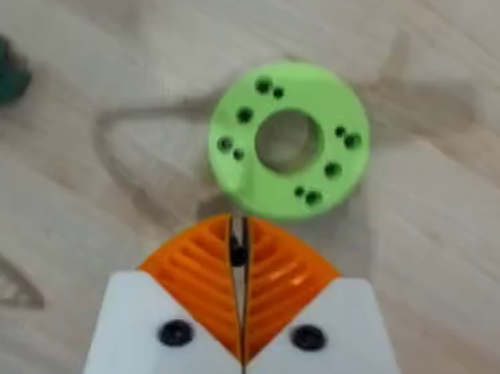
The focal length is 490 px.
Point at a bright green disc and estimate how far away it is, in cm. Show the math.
Location: (282, 87)
Opposite edges: (209, 140), (368, 140)
Size in the image = 368 - 209 = 159 px
True size: about 8.7 cm
Depth = focal length * true size / size in the image = 490 * 8.7 / 159 = 26.8 cm
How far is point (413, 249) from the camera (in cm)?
29.9
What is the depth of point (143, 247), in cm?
29.9
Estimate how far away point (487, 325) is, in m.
0.308
